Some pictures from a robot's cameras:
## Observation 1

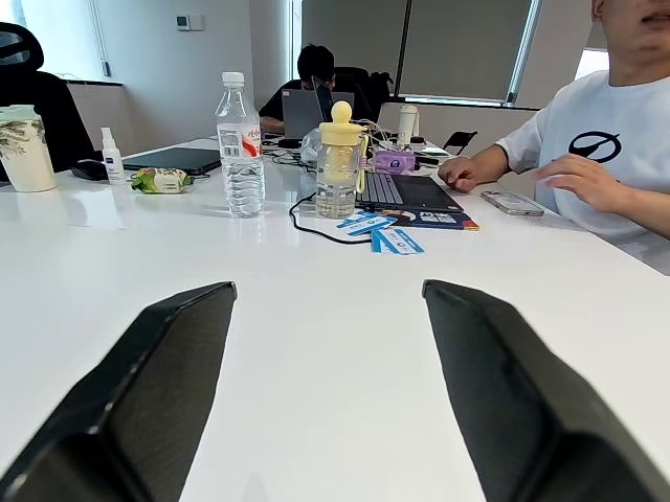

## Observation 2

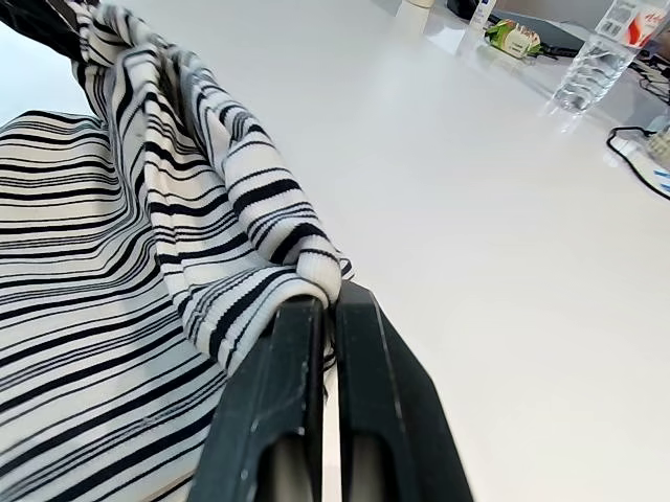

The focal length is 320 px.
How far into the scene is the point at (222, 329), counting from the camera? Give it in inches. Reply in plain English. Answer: From where the picture was taken, the point at (222, 329) is about 3.8 in away.
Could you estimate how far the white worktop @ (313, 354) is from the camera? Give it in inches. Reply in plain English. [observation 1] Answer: From the lens, the white worktop @ (313, 354) is about 11.0 in away.
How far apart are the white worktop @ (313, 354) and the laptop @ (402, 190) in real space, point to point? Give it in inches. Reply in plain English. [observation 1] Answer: Measured point to point, the white worktop @ (313, 354) and the laptop @ (402, 190) are 24.8 in apart.
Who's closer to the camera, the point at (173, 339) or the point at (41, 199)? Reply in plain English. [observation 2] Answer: Of the two, the point at (173, 339) and the point at (41, 199), the one nearest the camera is the point at (173, 339).
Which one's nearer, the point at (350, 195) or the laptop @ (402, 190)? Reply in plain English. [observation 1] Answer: The nearer to the camera, of the point at (350, 195) and the laptop @ (402, 190), is the point at (350, 195).
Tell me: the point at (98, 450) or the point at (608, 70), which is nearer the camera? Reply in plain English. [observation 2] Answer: Between the point at (98, 450) and the point at (608, 70), the lens is nearest to the point at (98, 450).
